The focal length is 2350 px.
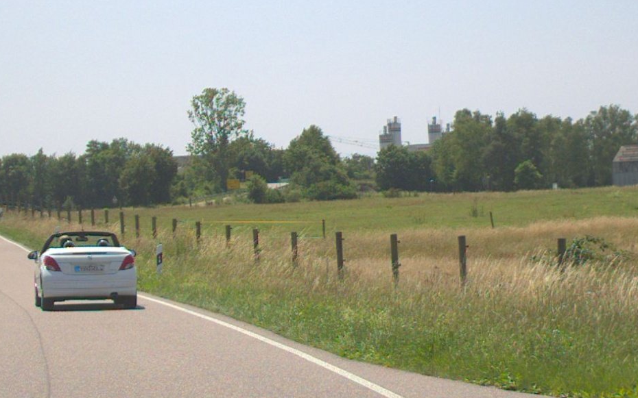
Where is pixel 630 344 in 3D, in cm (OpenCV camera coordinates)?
(283, 132, 2130)

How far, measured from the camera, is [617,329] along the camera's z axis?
24.3 meters

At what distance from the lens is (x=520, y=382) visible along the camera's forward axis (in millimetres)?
21301

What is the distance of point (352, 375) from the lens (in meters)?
22.9

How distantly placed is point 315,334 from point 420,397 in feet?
33.2

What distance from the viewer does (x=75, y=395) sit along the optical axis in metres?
21.1

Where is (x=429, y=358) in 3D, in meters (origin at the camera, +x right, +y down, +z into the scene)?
(1.13, 1.64, 24.20)

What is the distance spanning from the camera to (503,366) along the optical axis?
865 inches

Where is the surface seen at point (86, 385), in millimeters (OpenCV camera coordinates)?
(-2183, 1738, 22047)

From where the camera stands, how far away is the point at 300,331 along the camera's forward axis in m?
31.5

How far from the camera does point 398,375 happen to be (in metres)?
22.9

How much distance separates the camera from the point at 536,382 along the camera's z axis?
2107 cm

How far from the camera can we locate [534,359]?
71.6 ft
